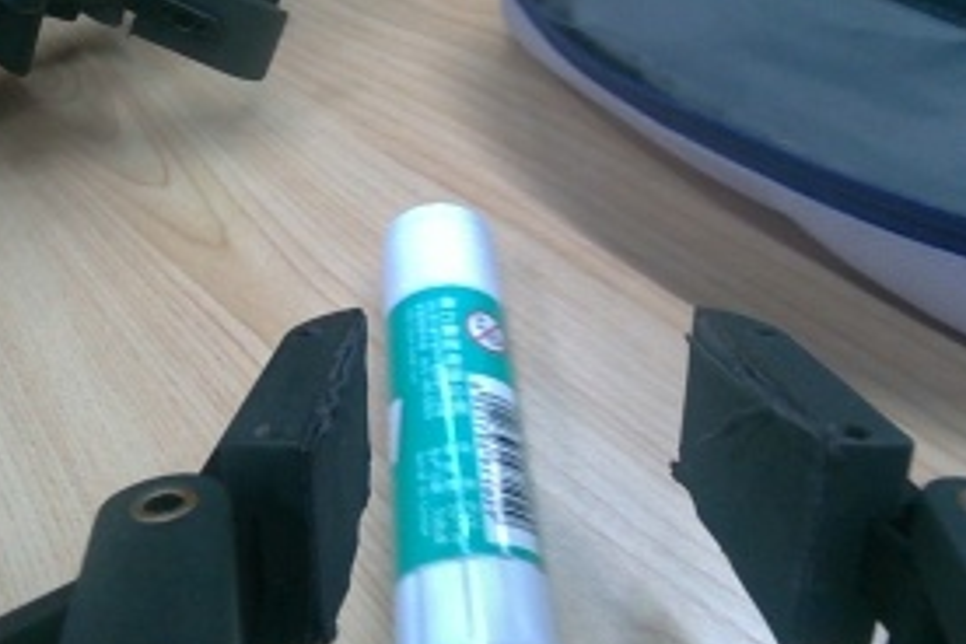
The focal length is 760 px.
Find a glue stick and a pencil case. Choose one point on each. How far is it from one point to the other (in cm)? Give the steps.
Glue stick: at (474, 610), depth ≈ 10.9 cm
Pencil case: at (922, 68), depth ≈ 20.3 cm
Offset in the image plane ≈ 16.4 cm
Depth offset = 20.3 - 10.9 = 9.4 cm
Distance = √(offset in the image plane² + depth offset²) = √(16.4² + 9.4²) = 18.9 cm
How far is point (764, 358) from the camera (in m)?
0.085
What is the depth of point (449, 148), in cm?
22.1
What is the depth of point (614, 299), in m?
0.176
